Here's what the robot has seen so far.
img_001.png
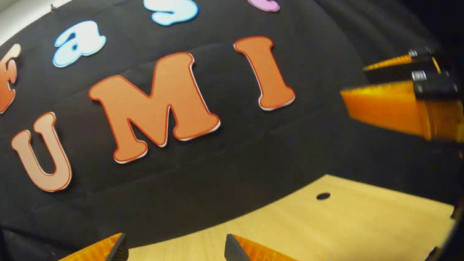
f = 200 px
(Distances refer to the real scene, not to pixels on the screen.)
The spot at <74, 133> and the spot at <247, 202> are 28.7 inches apart.
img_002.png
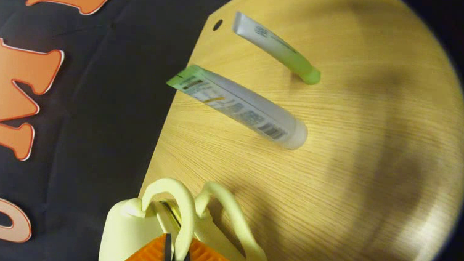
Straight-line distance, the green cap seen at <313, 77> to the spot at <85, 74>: 24.0 inches.
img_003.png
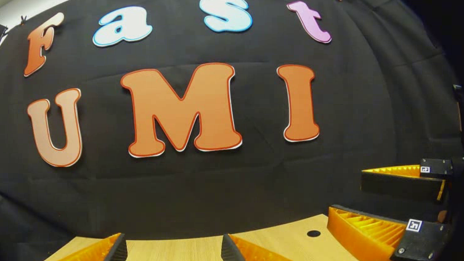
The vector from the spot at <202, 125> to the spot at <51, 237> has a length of 35.3 inches.
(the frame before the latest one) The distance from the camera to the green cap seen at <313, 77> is 8.5 inches.
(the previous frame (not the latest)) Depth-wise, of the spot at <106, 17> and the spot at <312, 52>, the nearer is the spot at <312, 52>.
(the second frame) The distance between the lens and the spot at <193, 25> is 25.0 inches.
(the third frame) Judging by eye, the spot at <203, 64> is 25.4 inches from the camera.
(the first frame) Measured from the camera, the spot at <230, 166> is 28.1 inches away.
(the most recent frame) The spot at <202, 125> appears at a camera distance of 25.0 inches.
